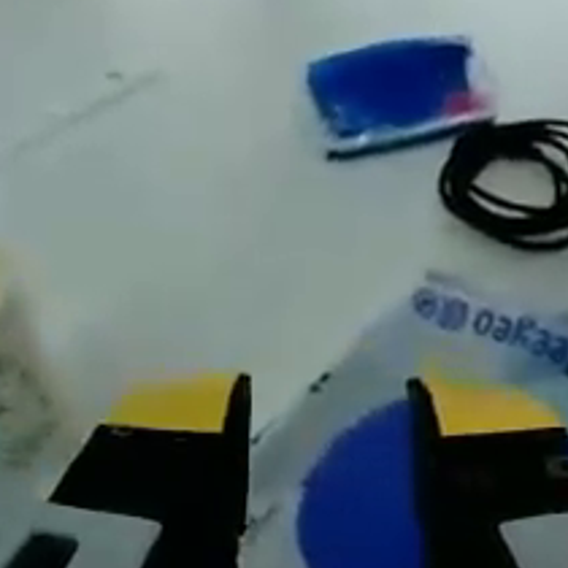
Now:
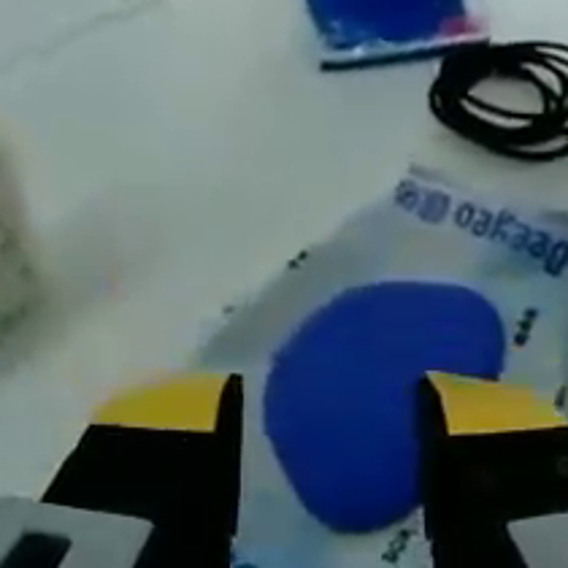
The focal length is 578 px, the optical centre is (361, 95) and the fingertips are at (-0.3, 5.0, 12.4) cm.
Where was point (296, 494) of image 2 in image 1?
out of view
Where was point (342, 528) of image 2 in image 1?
out of view
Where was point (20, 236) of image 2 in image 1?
[35, 371]
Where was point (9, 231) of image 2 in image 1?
[24, 367]
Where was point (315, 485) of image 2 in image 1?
out of view
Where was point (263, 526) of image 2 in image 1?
out of view
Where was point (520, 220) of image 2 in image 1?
[540, 325]
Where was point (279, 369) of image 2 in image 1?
[309, 494]
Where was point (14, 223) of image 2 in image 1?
[29, 360]
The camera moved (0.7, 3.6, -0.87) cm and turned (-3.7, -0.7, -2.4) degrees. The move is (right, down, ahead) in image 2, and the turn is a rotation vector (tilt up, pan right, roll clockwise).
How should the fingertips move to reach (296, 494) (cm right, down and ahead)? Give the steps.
Same point in image 1: out of view, so can't triangulate
Depth ≈ 16.0 cm
Right of the camera ≈ -2.2 cm
Down from the camera ≈ 13.4 cm
Offset = (right, down, depth) − fingertips = (-2.2, 13.4, 16.0) − (-0.3, 5.0, 12.4) = (-1.9, 8.4, 3.6) cm
Would closing now pinch that exact spot? no
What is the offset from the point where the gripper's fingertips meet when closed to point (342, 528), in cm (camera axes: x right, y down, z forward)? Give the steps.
Same point in image 1: out of view, so can't triangulate
Depth ≈ 15.1 cm
Right of the camera ≈ -0.6 cm
Down from the camera ≈ 14.3 cm
Offset = (right, down, depth) − fingertips = (-0.6, 14.3, 15.1) − (-0.3, 5.0, 12.4) = (-0.3, 9.3, 2.7) cm
Would closing now pinch that exact spot? no
